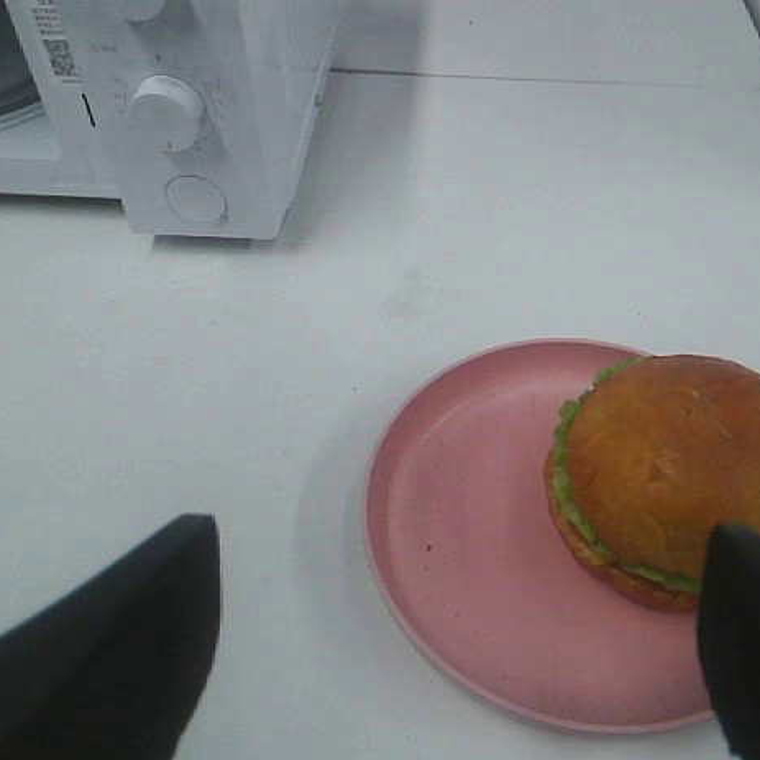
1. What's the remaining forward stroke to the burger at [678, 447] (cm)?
That'd be 17.8 centimetres.
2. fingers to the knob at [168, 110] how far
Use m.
approx 0.393 metres
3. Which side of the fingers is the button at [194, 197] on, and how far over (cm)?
Just about 15.8 centimetres to the left.
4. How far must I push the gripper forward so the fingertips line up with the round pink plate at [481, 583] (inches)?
It's 8.2 inches.
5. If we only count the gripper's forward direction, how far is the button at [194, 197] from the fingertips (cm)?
The button at [194, 197]: 40.2 centimetres.
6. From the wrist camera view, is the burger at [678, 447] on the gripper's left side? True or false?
false
